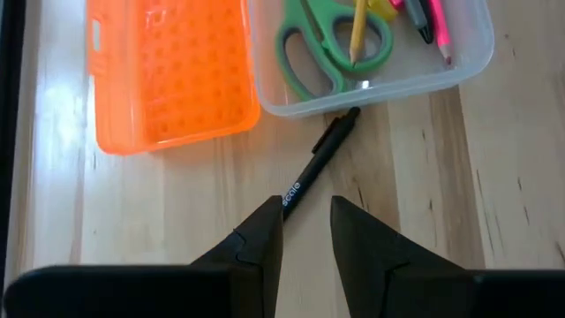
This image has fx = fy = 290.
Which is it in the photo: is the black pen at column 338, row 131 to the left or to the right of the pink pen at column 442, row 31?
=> left
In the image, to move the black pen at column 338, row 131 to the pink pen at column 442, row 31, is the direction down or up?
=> up
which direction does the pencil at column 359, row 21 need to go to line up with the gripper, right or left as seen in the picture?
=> left
